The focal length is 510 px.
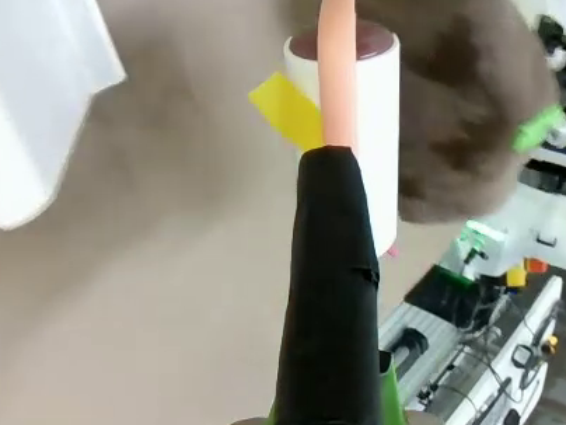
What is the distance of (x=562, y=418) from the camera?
2801 millimetres

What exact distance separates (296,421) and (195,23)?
243 mm

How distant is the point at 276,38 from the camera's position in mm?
314

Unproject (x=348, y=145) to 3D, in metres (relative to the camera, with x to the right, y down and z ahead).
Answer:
(0.021, -0.021, 0.161)

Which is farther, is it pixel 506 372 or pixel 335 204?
pixel 506 372

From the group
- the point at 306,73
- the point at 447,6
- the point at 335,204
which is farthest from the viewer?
the point at 447,6

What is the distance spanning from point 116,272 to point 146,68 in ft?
0.387

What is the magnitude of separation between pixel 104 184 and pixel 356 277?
19.3cm

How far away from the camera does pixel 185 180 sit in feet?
0.987

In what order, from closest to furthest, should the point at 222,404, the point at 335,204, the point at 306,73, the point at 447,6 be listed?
the point at 335,204 → the point at 306,73 → the point at 447,6 → the point at 222,404

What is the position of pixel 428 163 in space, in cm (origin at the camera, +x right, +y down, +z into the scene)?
(9.0, -3.1, 30.8)

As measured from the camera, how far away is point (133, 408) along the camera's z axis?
1.057 feet

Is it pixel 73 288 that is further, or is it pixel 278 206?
pixel 278 206

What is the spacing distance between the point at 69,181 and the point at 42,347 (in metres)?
0.098

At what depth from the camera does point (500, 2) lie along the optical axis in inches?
9.16

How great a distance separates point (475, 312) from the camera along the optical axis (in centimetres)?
78.5

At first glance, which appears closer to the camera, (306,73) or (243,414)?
(306,73)

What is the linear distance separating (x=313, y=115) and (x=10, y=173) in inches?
3.97

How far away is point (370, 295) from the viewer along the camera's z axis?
0.112 metres

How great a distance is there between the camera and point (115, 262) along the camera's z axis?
0.931ft

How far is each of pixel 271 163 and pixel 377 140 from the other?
165 mm

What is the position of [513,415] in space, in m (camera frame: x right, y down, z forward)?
(0.619, 0.545, 1.201)

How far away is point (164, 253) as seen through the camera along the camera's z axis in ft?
1.002
